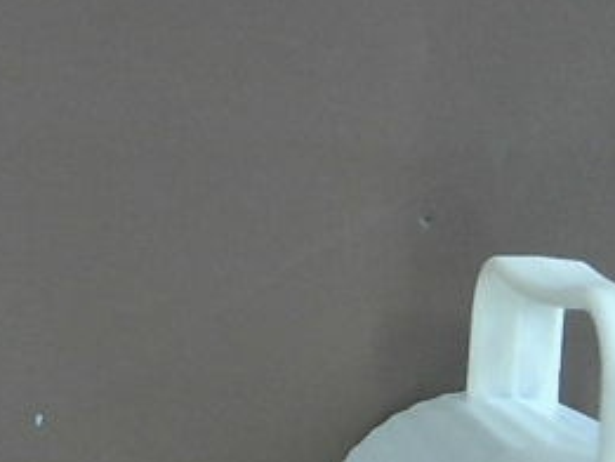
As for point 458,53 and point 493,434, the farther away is point 458,53.
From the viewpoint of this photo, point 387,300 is 23.4 centimetres away.
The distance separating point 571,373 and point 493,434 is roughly 4.7 centimetres.
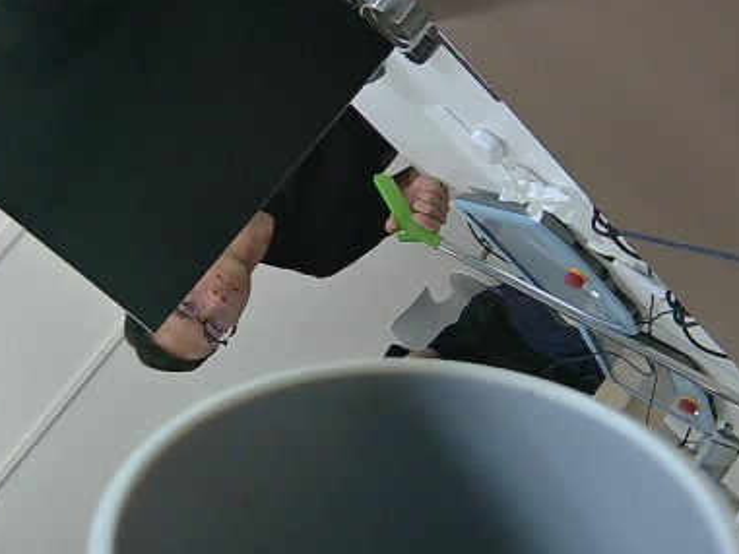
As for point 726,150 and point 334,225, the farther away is point 334,225.
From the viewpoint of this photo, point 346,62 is 75.7 centimetres away.
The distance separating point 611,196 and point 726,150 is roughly 19.8 centimetres.
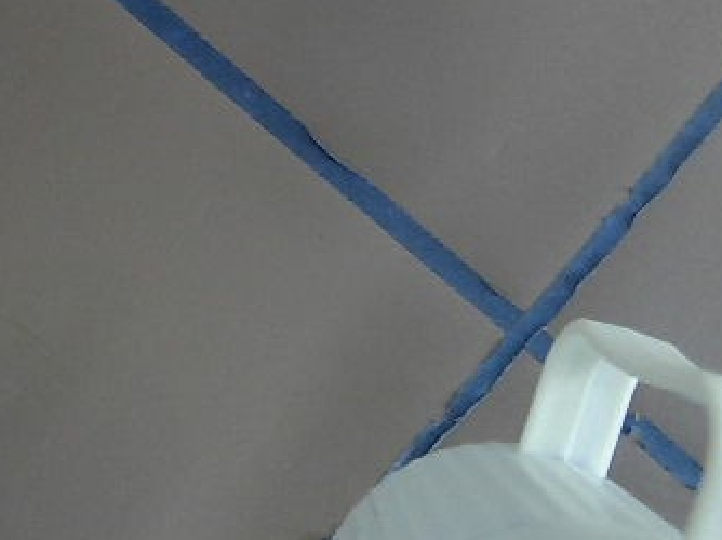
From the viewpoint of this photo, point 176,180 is 34.7 centimetres away.
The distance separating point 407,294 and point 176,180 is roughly 9.3 centimetres.
